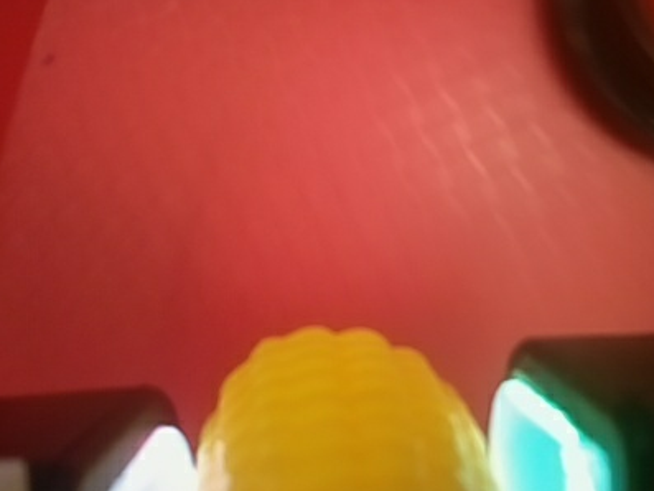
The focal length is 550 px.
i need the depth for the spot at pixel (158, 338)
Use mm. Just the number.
133

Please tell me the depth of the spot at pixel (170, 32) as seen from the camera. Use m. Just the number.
0.124

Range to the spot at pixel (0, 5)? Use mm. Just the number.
115

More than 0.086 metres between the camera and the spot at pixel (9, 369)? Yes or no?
Yes

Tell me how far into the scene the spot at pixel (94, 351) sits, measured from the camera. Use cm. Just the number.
13.4

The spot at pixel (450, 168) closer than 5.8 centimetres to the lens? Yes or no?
No

